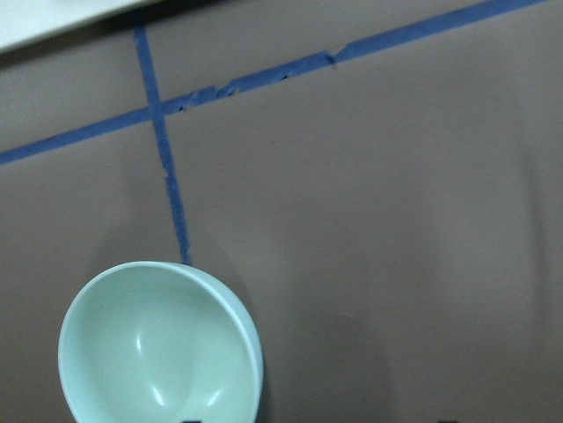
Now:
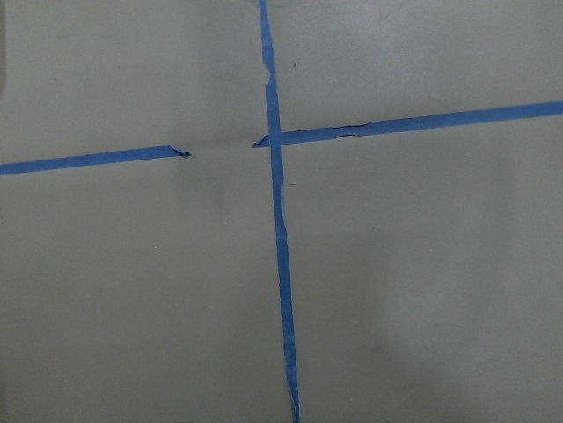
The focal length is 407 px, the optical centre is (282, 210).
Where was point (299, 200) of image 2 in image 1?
out of view
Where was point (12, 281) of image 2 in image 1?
[372, 208]
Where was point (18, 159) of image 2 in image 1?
[358, 43]
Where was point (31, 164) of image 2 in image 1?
[379, 45]
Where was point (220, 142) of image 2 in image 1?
out of view
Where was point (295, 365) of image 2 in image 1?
out of view
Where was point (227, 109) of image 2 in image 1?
out of view
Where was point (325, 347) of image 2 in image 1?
out of view
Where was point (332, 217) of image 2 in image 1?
out of view
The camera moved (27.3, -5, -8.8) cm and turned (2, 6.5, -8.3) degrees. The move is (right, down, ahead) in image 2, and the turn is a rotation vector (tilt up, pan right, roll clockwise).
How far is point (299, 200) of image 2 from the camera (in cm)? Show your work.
Match in image 1: out of view, so can't triangulate
Estimated depth ~ 33.0 cm
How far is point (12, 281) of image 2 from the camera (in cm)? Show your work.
Match in image 1: (372, 208)
Lens distortion: small
Without the rotation = (372, 208) rotated by (-2, -6.5, 8.3) degrees = (323, 232)
Disparity in x = 323 - 12 = 311 px
Pixels from centre = 323 - 282 = 41 px
Depth = (focal length * move right - pixels from centre * move ahead) / disparity = (407 * 27.3 - 41 * (-8.8)) / 311 = (11111.1 - (-360.8)) / 311 = 11471.9 / 311 = 36.9 cm
